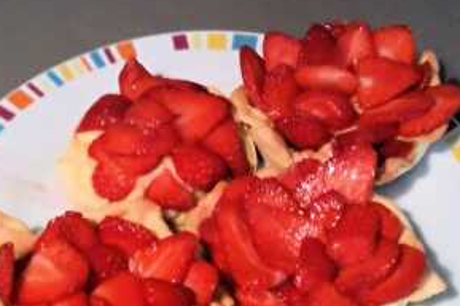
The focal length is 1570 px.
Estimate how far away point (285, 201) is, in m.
0.64
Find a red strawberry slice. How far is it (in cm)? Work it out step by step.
Location: (242, 249)
Edge pixels: (218, 204), (263, 287)
Size in the image = √((263 − 218)² + (287 − 204)²) = 94 px
Actual size ≈ 3.7 cm
Distance = focal length × actual size ÷ size in the image = 1570 × 3.7 ÷ 94 = 61.8 cm
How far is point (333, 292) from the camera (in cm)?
61.3
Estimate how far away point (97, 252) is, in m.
0.61
